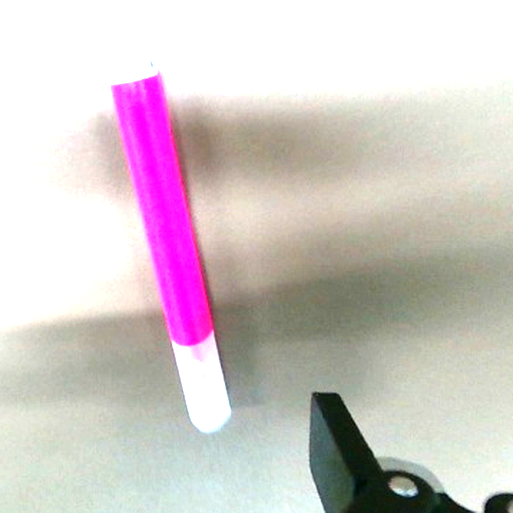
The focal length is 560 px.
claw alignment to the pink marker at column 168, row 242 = 0.2 inches right; 1.7 inches up.
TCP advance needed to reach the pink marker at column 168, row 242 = 1.0 inches.
